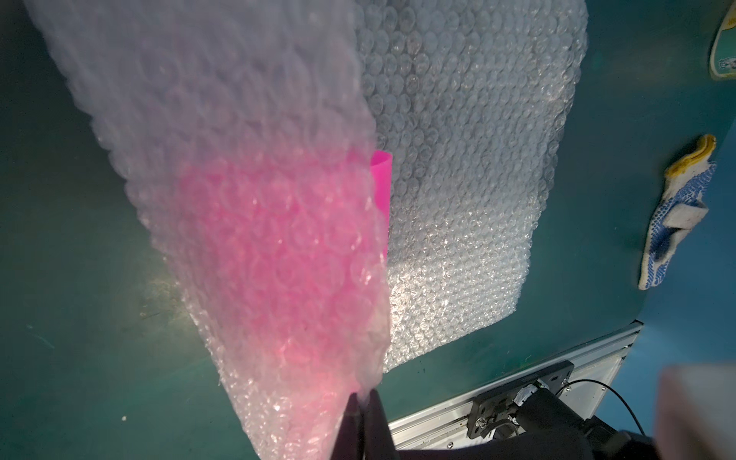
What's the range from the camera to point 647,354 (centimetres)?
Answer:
About 50.2 cm.
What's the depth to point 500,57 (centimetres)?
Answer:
About 17.0 cm.
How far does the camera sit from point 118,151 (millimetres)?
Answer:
About 116 mm.
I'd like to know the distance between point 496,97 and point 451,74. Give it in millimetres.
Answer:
About 43 mm.
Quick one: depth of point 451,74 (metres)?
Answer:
About 0.162 m.
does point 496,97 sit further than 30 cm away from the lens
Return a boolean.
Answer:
False
